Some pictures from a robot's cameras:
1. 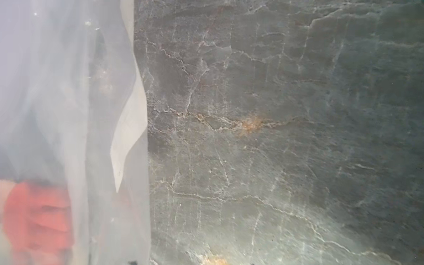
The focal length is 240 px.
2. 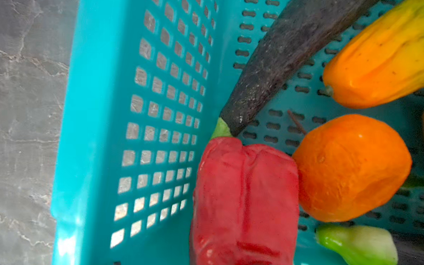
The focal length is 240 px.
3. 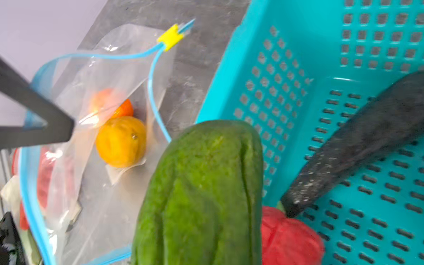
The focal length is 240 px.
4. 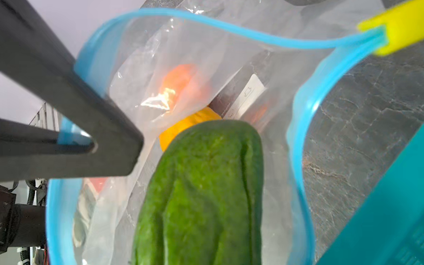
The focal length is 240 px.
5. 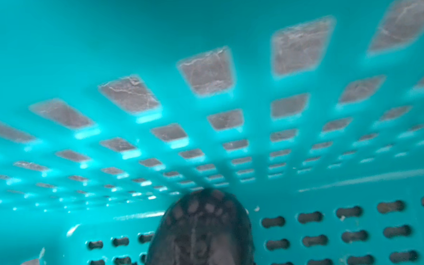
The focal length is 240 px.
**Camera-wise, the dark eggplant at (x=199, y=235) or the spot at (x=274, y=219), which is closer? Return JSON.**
{"estimate": "dark eggplant at (x=199, y=235)"}

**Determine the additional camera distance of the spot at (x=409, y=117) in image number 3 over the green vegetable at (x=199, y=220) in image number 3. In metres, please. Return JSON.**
{"estimate_m": 0.103}

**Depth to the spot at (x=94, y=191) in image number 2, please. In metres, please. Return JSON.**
{"estimate_m": 0.079}

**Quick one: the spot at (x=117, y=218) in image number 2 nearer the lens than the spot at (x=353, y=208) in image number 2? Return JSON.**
{"estimate": true}

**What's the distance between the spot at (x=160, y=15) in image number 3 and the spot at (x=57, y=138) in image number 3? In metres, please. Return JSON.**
{"estimate_m": 0.326}

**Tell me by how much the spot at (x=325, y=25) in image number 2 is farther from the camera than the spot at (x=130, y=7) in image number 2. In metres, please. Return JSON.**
{"estimate_m": 0.062}

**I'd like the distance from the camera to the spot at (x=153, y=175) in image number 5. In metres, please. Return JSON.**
{"estimate_m": 0.069}

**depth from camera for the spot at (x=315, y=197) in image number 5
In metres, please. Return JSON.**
{"estimate_m": 0.105}

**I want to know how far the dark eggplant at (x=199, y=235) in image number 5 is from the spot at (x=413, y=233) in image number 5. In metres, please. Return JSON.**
{"estimate_m": 0.084}

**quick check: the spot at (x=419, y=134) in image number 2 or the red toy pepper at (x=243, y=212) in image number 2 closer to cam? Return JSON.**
{"estimate": "red toy pepper at (x=243, y=212) in image number 2"}

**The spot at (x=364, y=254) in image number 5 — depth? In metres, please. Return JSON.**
{"estimate_m": 0.099}

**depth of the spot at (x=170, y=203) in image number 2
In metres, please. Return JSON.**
{"estimate_m": 0.142}

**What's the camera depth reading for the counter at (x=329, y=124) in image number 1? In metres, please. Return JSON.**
{"estimate_m": 0.156}

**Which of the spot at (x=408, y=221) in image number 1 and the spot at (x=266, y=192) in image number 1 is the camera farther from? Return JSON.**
{"estimate": "spot at (x=266, y=192) in image number 1"}

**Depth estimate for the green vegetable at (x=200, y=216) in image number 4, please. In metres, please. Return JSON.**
{"estimate_m": 0.072}

